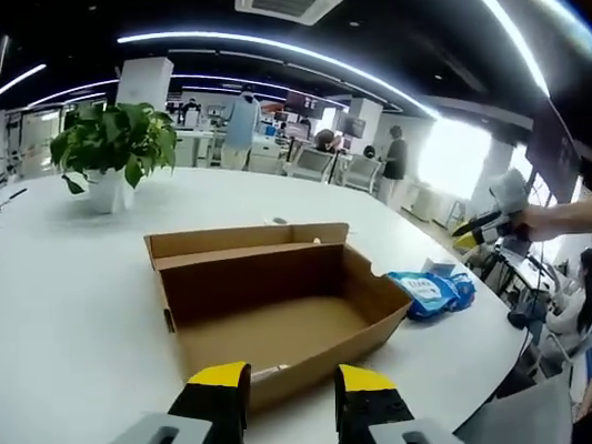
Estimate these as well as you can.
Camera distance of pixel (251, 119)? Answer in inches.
~100.4 inches.

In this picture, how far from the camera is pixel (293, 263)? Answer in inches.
~13.3 inches.

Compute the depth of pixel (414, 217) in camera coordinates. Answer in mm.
~4385 millimetres.

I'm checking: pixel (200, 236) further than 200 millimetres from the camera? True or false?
True.

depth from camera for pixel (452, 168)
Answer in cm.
~396.7 centimetres.

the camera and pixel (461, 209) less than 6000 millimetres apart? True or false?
True.

